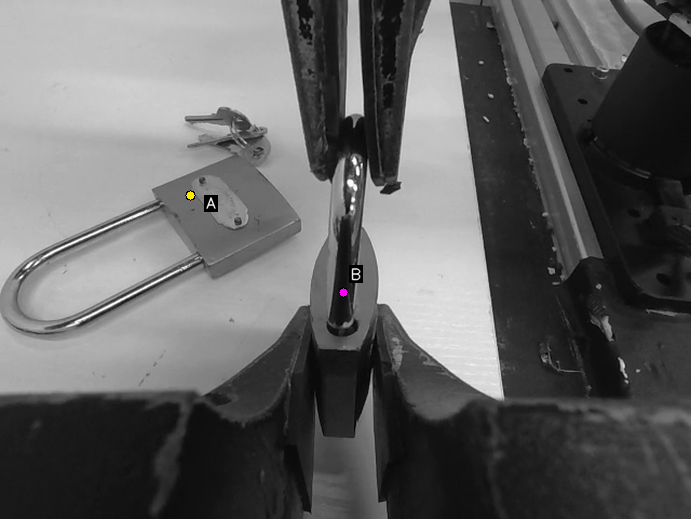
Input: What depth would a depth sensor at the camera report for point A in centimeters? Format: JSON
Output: {"result_cm": 18.9}
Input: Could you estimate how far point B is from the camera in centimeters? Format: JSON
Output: {"result_cm": 8.9}
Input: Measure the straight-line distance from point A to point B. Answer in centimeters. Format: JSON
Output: {"result_cm": 12.8}
